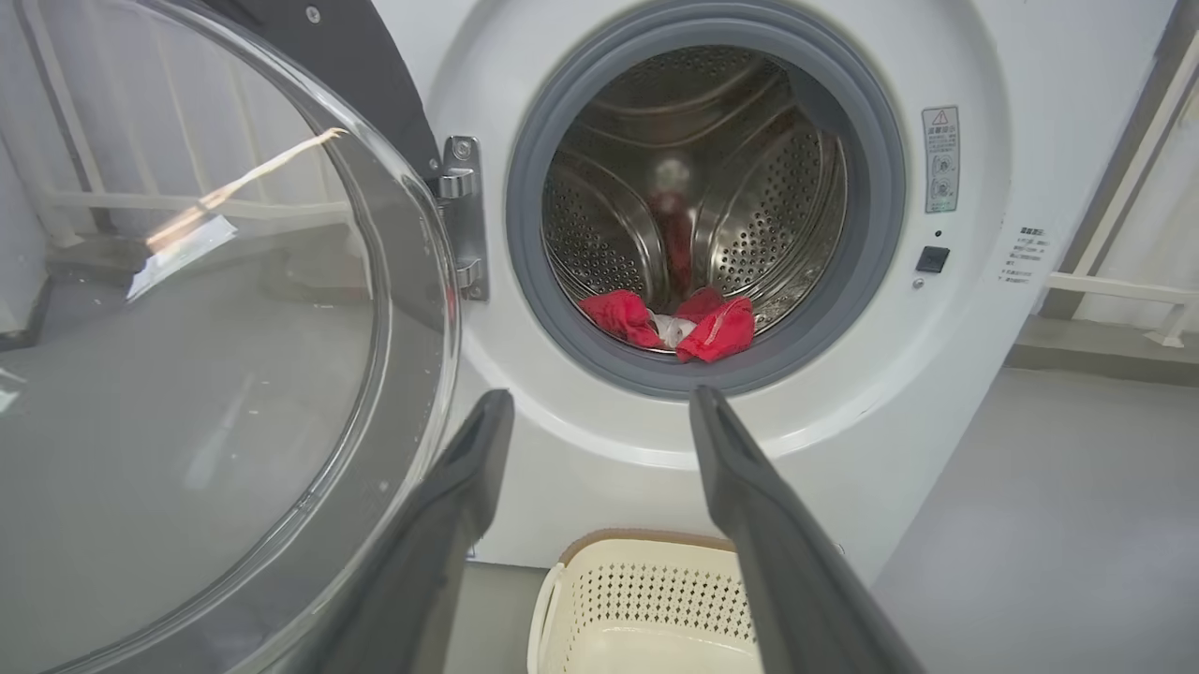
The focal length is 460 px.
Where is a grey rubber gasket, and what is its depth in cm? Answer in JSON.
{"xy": [768, 26], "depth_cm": 31.2}
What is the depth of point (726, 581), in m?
0.52
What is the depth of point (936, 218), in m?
0.37
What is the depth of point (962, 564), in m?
0.65
